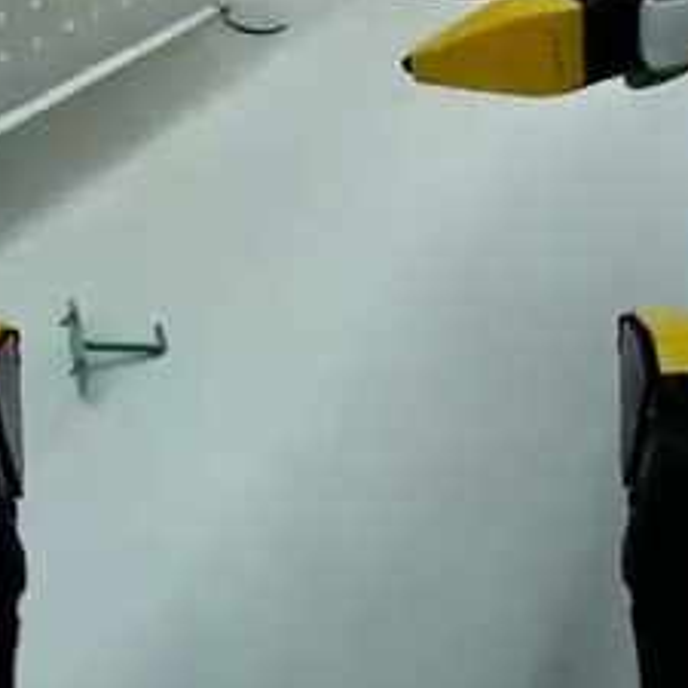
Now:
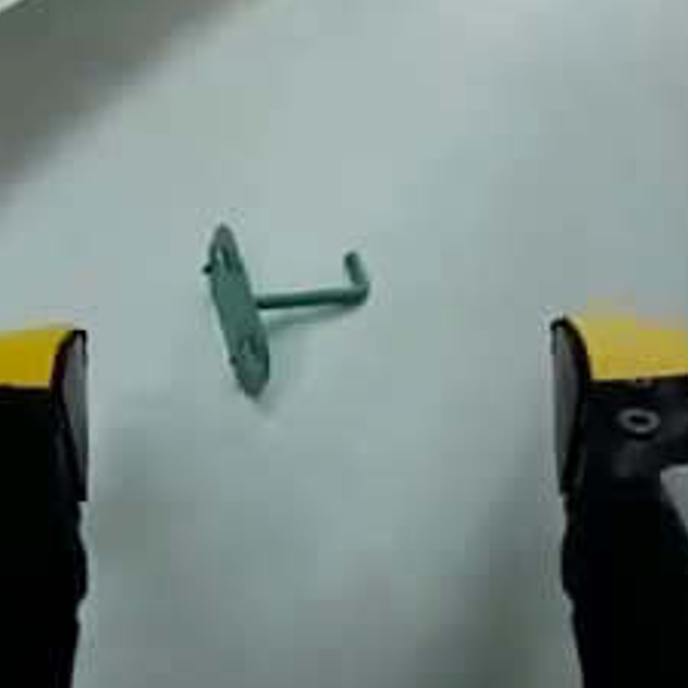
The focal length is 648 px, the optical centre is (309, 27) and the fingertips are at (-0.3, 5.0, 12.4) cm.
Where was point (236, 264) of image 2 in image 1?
[76, 321]
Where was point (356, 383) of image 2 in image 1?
[151, 401]
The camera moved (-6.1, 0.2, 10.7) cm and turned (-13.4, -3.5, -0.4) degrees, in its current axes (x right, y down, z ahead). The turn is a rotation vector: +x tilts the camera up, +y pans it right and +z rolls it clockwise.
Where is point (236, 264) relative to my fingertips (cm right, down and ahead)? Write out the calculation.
In image 1: (76, 321)
Lens distortion: too large to triangulate
Depth ≈ 15.2 cm
Right of the camera ≈ -1.8 cm
Down from the camera ≈ 5.9 cm
From the fingertips = (right, down, depth) - fingertips = (-1.8, 5.9, 15.2) - (-0.3, 5.0, 12.4) = (-1.5, 0.9, 2.8) cm
If I closed now, would that point be between the fingertips? no
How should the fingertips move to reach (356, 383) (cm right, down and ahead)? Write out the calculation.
In image 1: (151, 401)
Lens distortion: too large to triangulate
Depth ≈ 14.7 cm
Right of the camera ≈ 1.2 cm
Down from the camera ≈ 9.1 cm
From the fingertips = (right, down, depth) - fingertips = (1.2, 9.1, 14.7) - (-0.3, 5.0, 12.4) = (1.5, 4.1, 2.3) cm
If I closed now, would that point be between the fingertips? no
